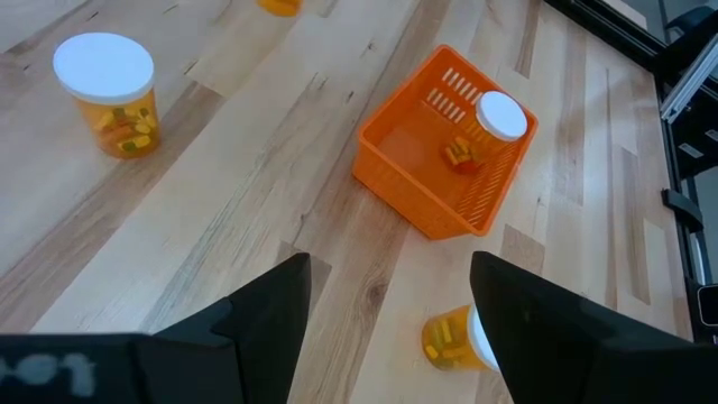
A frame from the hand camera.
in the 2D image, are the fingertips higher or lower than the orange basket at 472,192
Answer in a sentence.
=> In the 2D image, the fingertips appear lower than the orange basket at 472,192.
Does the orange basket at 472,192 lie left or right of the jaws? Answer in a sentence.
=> Relative to the gripper, the orange basket is on the right.
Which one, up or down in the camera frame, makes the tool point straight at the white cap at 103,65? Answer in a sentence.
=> In the wrist camera frame, the gripper points at the white cap at 103,65 by going up.
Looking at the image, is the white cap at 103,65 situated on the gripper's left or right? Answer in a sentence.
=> With the gripper as reference, the white cap at 103,65 sits to the left.
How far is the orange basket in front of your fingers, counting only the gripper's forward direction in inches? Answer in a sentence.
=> Moving straight along its axis, the tool tip reaches the level of the orange basket after 8 inches.
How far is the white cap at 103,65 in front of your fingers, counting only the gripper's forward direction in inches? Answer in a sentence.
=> Depth-wise, along the approach, the white cap at 103,65 lies in front of the fingers by 4 inches.
